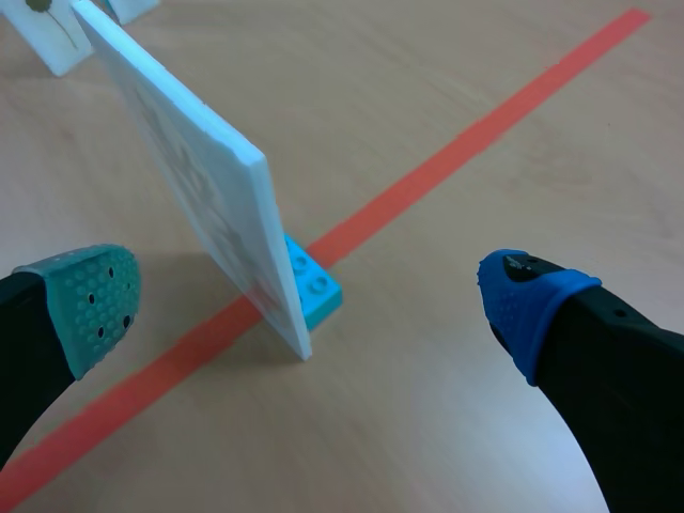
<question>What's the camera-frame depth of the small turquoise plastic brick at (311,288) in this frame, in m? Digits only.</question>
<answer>0.220</answer>
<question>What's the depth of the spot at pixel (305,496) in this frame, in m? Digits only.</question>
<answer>0.191</answer>
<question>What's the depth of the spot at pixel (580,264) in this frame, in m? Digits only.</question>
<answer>0.237</answer>
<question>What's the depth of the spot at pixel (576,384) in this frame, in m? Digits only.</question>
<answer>0.081</answer>
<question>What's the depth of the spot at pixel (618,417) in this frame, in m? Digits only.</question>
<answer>0.071</answer>
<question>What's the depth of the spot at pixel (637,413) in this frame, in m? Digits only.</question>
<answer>0.066</answer>
